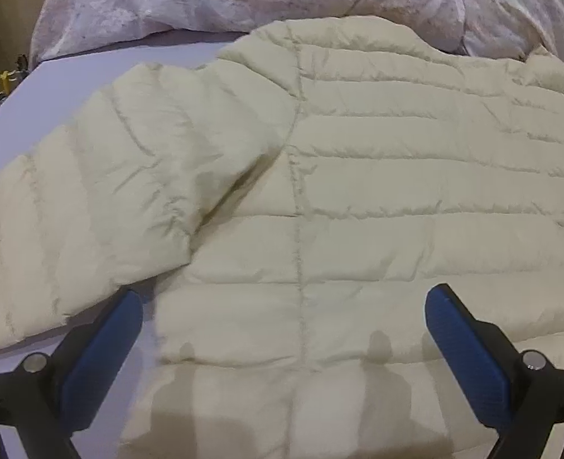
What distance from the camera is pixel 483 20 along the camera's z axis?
29.7cm

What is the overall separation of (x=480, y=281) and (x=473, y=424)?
0.246 feet

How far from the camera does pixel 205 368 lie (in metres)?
0.138

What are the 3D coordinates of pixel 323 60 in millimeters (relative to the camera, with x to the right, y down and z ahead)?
(36, -146, 271)

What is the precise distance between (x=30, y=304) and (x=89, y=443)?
0.291 ft

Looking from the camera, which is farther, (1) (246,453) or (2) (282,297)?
(2) (282,297)

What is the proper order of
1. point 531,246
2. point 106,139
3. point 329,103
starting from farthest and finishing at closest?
1. point 329,103
2. point 106,139
3. point 531,246

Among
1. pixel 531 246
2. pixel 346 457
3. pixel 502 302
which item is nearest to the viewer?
pixel 346 457

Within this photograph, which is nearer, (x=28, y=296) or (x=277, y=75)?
(x=28, y=296)

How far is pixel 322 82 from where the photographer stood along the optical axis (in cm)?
26.2

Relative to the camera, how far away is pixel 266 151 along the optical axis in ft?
0.697

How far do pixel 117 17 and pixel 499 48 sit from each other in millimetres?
472

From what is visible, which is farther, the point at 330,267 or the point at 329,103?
the point at 329,103

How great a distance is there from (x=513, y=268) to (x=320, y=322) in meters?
0.114

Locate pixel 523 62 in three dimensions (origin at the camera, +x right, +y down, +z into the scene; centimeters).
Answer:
(29.6, -19.4, 30.4)

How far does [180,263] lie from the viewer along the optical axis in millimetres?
172

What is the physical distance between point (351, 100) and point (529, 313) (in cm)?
19.7

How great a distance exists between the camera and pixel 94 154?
20.8 centimetres

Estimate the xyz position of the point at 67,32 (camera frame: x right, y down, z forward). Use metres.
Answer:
(-0.297, -0.259, 0.343)

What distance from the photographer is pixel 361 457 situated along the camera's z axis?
0.113 metres

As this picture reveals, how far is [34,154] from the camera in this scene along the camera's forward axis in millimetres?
229

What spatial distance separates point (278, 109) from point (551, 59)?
0.340 m

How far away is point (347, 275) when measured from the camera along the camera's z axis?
0.170 metres
